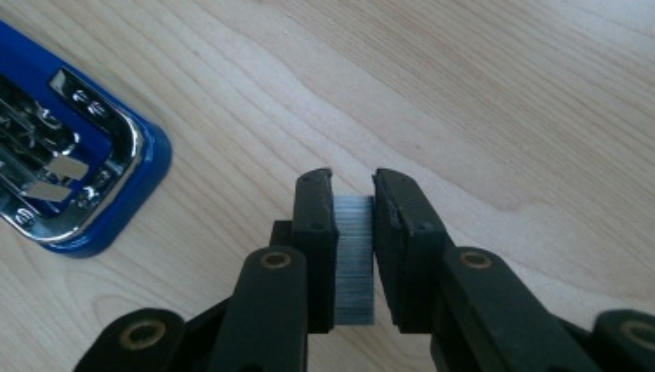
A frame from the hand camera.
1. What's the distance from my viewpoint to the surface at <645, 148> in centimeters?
14.1
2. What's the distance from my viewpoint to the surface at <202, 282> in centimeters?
13.6
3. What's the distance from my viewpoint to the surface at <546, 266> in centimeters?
13.5
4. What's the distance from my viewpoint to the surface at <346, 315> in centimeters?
9.4
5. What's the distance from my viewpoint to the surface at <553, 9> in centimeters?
15.2
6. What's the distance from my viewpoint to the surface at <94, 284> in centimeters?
13.7
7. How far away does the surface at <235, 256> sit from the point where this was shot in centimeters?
13.8
